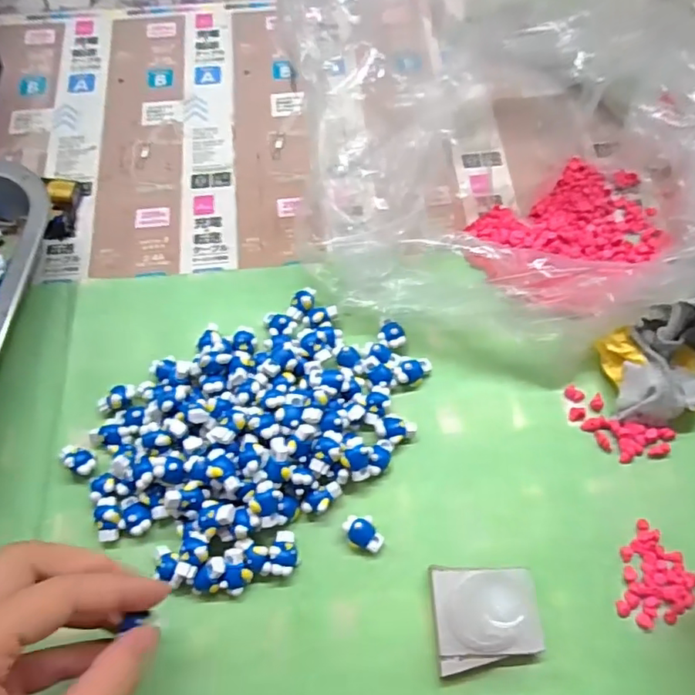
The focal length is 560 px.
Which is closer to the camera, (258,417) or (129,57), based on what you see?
(258,417)

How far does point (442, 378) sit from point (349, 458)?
0.08 m

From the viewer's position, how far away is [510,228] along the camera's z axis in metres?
0.37

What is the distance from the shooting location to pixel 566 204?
387 millimetres

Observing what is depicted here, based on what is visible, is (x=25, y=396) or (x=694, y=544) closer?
(x=694, y=544)

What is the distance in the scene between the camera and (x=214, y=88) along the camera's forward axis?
45.0 centimetres

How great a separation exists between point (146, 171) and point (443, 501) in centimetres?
30.3

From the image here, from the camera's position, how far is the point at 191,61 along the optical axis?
464 mm

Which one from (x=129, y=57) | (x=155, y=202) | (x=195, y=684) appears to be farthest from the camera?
(x=129, y=57)

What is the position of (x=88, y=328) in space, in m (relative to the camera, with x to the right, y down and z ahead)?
(-0.158, -0.009, 0.345)

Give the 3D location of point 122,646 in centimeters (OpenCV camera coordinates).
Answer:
(-8.6, 11.4, 20.1)

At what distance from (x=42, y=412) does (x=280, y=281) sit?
158 millimetres

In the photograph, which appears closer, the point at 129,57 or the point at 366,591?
the point at 366,591

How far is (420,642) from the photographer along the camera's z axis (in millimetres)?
255

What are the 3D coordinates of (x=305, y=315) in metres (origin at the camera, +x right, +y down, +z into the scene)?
(-0.025, -0.018, 0.340)

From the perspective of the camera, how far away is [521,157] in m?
0.42

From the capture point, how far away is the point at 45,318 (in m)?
0.35

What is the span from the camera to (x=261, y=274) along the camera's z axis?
1.196 feet

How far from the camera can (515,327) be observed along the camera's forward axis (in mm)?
317

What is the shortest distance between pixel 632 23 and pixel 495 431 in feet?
0.94

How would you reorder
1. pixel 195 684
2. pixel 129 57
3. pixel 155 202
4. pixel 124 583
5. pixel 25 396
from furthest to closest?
pixel 129 57
pixel 155 202
pixel 25 396
pixel 195 684
pixel 124 583

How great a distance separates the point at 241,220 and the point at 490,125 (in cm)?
19.6

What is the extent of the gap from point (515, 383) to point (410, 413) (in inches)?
2.54
